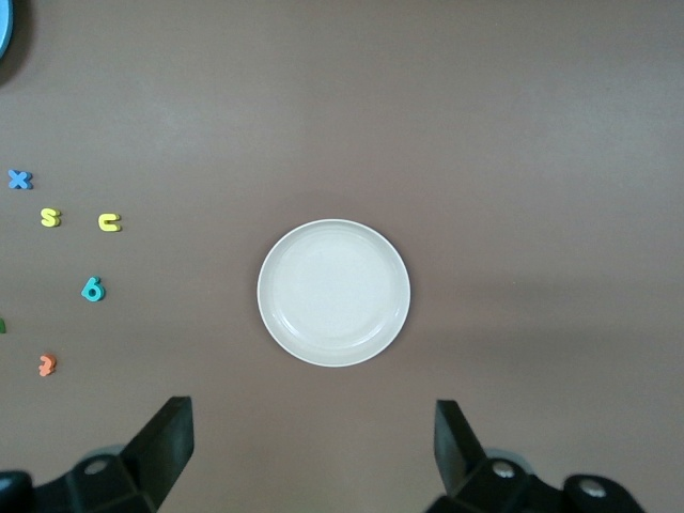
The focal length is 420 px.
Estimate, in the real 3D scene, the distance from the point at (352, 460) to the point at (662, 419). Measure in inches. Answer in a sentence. Taking depth into account, the point at (352, 460) and the point at (662, 419) are 17.3 inches apart.
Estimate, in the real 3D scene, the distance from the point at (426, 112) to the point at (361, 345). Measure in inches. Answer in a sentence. Taking depth into account, the point at (426, 112) and the point at (361, 345) are 12.4 inches apart.
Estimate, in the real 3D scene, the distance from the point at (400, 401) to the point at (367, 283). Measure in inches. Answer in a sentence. Taking depth into account, the point at (400, 401) and the point at (367, 283) are 7.0 inches apart.
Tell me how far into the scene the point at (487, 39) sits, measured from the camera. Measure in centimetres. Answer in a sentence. From the viewpoint of this photo, the point at (487, 39) is 49.9 centimetres away.
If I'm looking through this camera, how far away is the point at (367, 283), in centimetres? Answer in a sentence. In this image, the depth of the point at (367, 283) is roughly 55.2 centimetres.
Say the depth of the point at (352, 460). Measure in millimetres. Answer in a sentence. Along the camera's viewing axis, the point at (352, 460) is 601 millimetres out.
